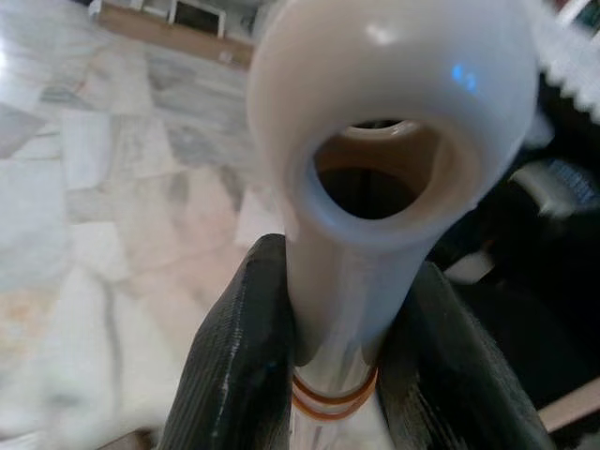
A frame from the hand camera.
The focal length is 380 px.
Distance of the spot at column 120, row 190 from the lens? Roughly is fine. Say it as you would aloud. forty-one inches
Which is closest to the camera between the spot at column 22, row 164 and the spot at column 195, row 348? the spot at column 195, row 348
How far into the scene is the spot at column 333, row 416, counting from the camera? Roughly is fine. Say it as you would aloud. four inches
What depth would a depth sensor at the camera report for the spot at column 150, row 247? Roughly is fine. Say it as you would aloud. thirty-eight inches
